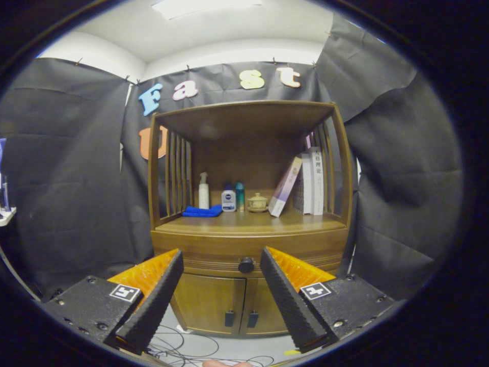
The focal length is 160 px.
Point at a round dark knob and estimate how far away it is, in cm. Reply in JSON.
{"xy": [245, 266], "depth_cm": 32.6}
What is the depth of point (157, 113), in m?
0.45
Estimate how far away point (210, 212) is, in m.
0.58
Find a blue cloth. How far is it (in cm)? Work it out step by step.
Pixel: (193, 212)
Edges: (181, 213), (221, 210)
Size in the image = √((221 - 181)² + (213 - 210)²) = 40 px
Physical size ≈ 15.0 cm
Depth = focal length × physical size / size in the image = 160 × 15.0 / 40 = 60.0 cm
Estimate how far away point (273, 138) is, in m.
0.70
